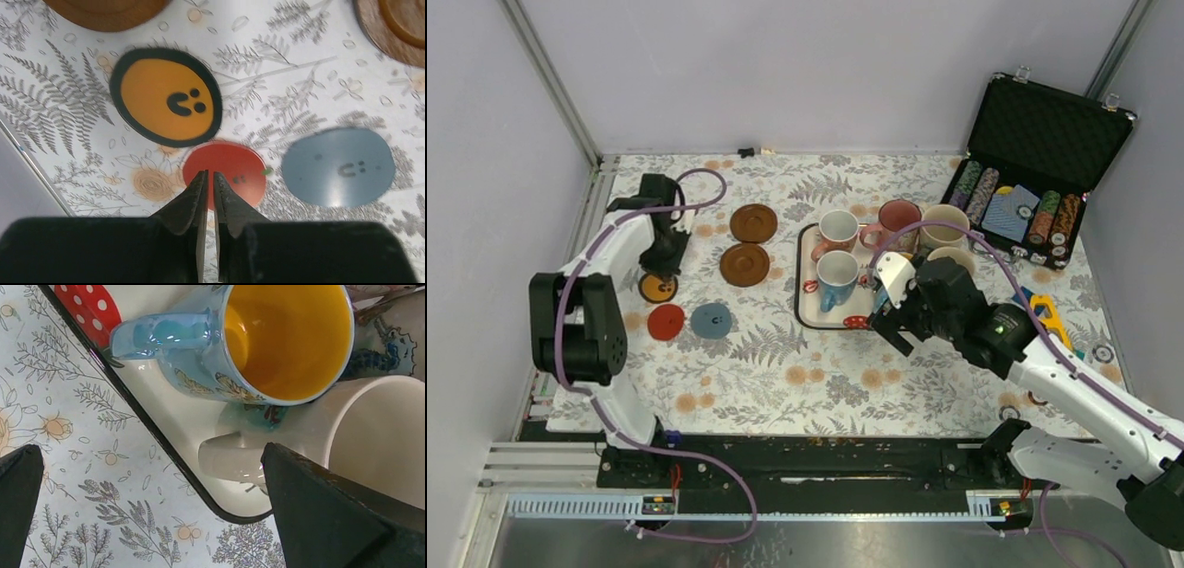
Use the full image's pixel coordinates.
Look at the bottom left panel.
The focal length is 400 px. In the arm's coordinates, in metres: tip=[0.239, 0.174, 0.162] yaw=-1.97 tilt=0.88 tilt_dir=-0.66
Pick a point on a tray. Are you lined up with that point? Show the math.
Tray: at (174, 446)
Going straight down, the gripper lands at: (92, 421)
Error right in the picture ~ 0.065 m
Error up in the picture ~ -0.021 m
Picture right, in the arm's axes = (cos(yaw), sin(yaw)) = (cos(-1.97), sin(-1.97)) = (-0.389, -0.921)
Picture up, in the arm's axes = (-sin(yaw), cos(yaw)) = (0.921, -0.389)
Move = error right * picture right + error up * picture up = 0.065 * (-0.389, -0.921) + (-0.021) * (0.921, -0.389) = (-0.045, -0.052) m
Target = tip + move = (0.239, 0.174) + (-0.045, -0.052) = (0.194, 0.122) m
Length of the move = sqrt((-0.045)**2 + (-0.052)**2) = 0.069 m
Lined up (within 0.02 m)? 0.069 >= 0.02, so no
